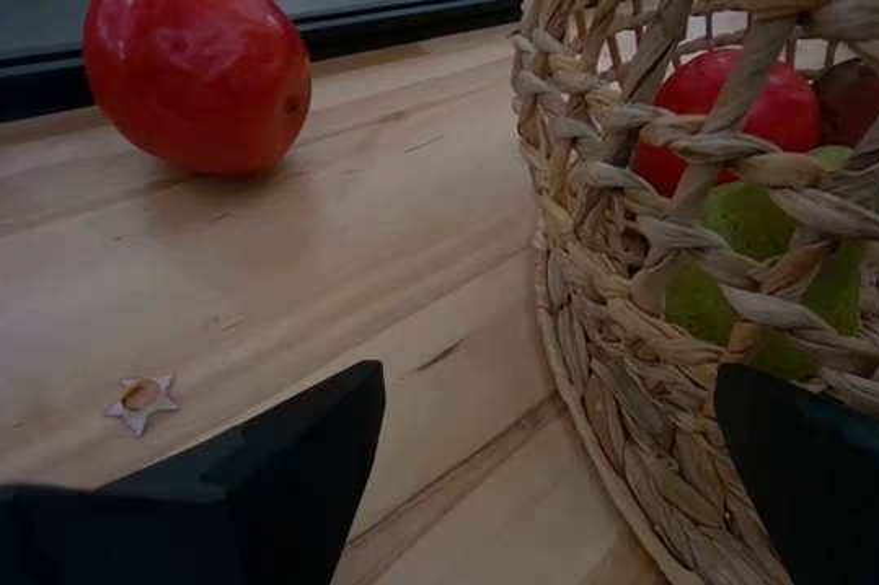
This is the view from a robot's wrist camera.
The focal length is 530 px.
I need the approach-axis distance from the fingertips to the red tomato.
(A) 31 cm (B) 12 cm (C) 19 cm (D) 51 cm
B
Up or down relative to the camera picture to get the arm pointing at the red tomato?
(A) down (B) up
B
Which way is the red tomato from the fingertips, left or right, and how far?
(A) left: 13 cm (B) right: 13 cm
A
